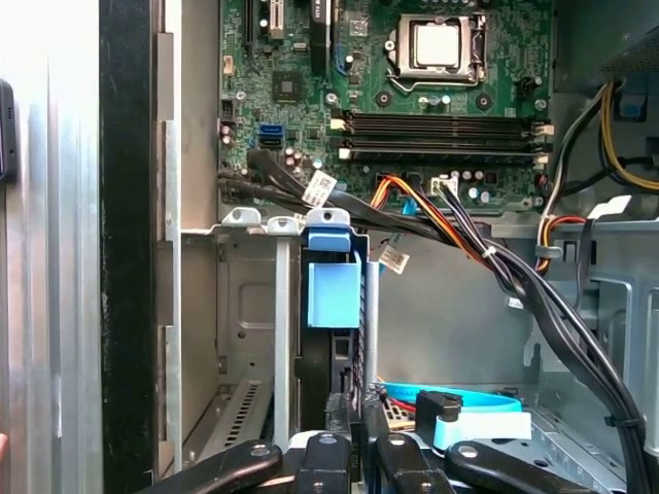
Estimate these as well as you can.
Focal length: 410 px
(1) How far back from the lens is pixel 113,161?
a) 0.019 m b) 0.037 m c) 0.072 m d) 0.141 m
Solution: d
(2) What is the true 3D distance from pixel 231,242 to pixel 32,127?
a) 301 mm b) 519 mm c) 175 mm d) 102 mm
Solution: c
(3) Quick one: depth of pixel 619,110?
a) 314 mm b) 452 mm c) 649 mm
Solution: a
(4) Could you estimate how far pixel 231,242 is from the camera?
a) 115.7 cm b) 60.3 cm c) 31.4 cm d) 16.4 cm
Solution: c
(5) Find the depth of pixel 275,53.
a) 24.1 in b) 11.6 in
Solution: b
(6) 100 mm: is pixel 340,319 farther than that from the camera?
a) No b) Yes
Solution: b
